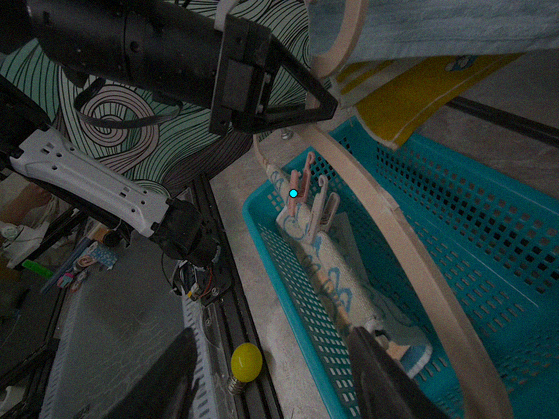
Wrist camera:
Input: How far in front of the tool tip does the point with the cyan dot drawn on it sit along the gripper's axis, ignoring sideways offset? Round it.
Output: about 19 cm
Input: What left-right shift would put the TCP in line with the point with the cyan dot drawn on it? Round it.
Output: 3 cm to the right
